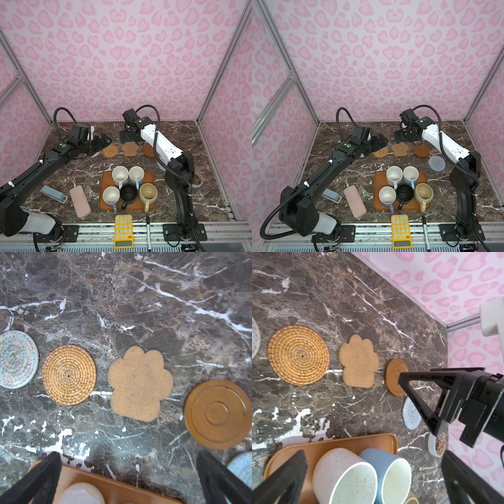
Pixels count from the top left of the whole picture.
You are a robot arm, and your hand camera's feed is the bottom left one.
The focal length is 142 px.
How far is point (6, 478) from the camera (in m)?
0.282
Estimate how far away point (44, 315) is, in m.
0.278
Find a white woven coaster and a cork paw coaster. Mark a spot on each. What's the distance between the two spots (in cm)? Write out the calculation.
White woven coaster: pixel (13, 358), depth ≈ 27.6 cm
Cork paw coaster: pixel (140, 383), depth ≈ 25.3 cm
Gap in the image plane ≈ 25.1 cm
Depth gap = 27.6 − 25.3 = 2.3 cm
Straight-line distance = √(gap in the image plane² + depth gap²) = √(25.1² + 2.3²) = 25.2 cm
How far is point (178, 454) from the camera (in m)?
0.252
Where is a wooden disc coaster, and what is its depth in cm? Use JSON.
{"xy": [218, 414], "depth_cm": 23.9}
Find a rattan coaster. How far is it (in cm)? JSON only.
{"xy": [69, 375], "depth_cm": 26.8}
